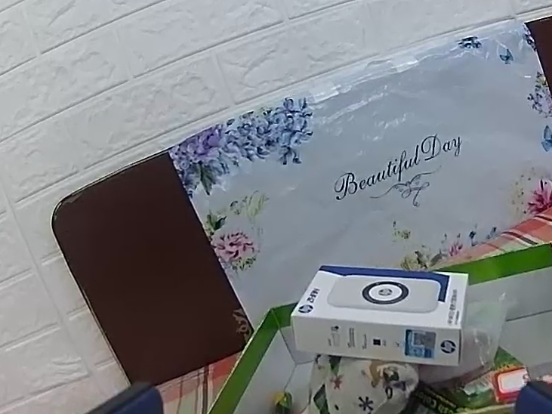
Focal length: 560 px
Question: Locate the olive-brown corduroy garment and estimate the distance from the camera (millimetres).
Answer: No olive-brown corduroy garment in this image.

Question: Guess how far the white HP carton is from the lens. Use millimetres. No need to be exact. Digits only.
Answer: 367

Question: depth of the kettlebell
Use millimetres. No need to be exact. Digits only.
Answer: Not visible.

